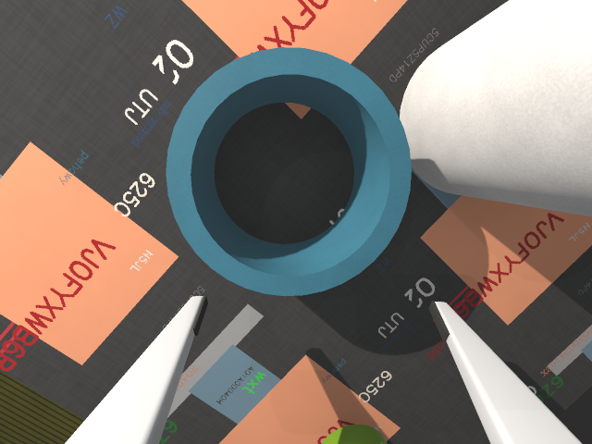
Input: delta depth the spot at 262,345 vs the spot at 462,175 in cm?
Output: 5.1
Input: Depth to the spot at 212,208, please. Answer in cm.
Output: 13.3
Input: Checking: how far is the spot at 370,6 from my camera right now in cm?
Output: 14.5
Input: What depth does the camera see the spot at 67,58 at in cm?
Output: 13.7
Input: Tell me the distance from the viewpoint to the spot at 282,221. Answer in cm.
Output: 16.2
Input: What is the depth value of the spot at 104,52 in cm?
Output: 13.7
